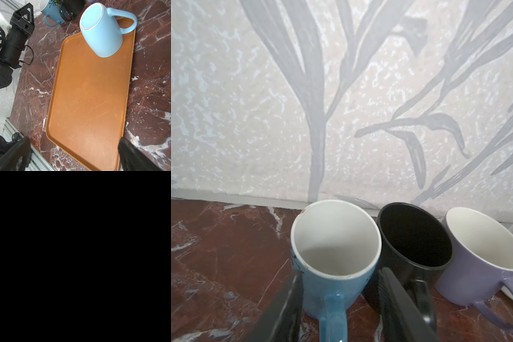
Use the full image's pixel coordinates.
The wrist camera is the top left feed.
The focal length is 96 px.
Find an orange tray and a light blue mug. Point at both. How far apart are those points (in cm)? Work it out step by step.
Orange tray: pixel (87, 96), depth ≈ 29.4 cm
Light blue mug: pixel (102, 29), depth ≈ 20.0 cm
Gap across the image ≈ 14.0 cm
Depth gap = 29.4 − 20.0 = 9.4 cm
Straight-line distance = √(gap across the image² + depth gap²) = √(14.0² + 9.4²) = 16.9 cm
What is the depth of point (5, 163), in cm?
6.3
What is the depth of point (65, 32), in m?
0.44
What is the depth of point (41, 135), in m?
0.41
